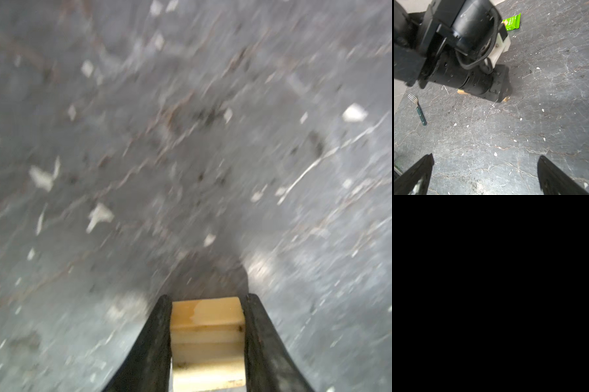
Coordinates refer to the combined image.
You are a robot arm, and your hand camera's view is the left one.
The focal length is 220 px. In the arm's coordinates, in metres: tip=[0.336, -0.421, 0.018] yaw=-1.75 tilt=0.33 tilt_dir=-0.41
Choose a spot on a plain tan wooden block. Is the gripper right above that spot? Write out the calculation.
Plain tan wooden block: pixel (207, 338)
Spot straight below the gripper: (207, 312)
Offset right in the picture ≈ -0.001 m
Offset up in the picture ≈ 0.000 m
Picture right, in the arm's axes = (cos(yaw), sin(yaw)) = (cos(-1.75), sin(-1.75)) = (-0.178, -0.984)
Picture up, in the arm's axes = (-sin(yaw), cos(yaw)) = (0.984, -0.178)
Move = offset right × picture right + offset up × picture up = -0.001 × (-0.178, -0.984) + 0.000 × (0.984, -0.178) = (0.000, 0.001) m
New position = tip + move = (0.336, -0.421) + (0.000, 0.001) = (0.336, -0.420) m
Distance to move = √(0.000² + 0.001²) = 0.001 m
Lined up (within 0.02 m)? 0.001 < 0.02, so yes
